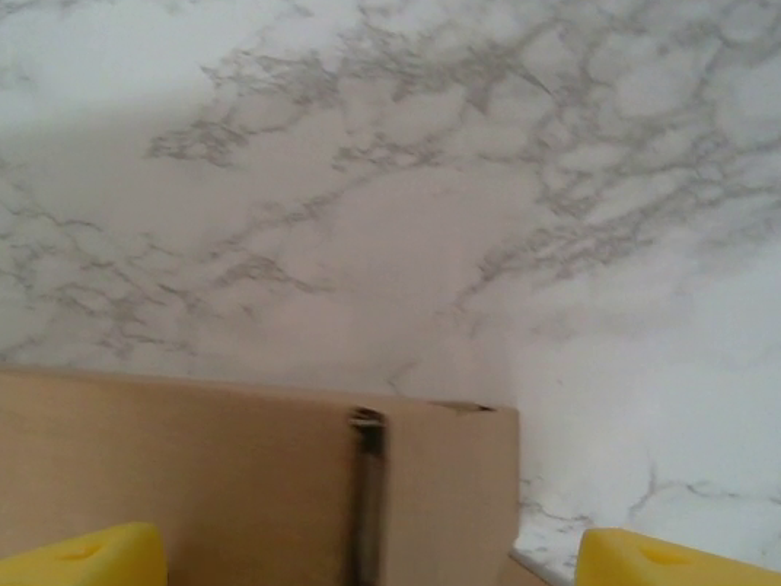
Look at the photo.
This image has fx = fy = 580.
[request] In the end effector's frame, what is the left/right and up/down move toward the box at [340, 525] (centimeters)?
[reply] left 0.5cm / up 0.7cm
